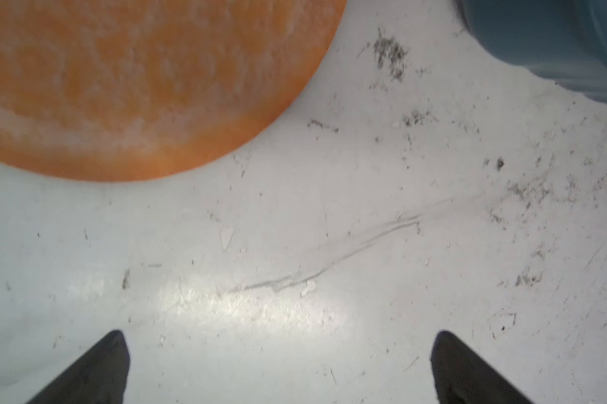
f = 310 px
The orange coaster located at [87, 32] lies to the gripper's left.
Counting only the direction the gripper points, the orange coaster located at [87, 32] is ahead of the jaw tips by 0.070 m.
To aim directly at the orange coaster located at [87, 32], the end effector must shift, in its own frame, up.
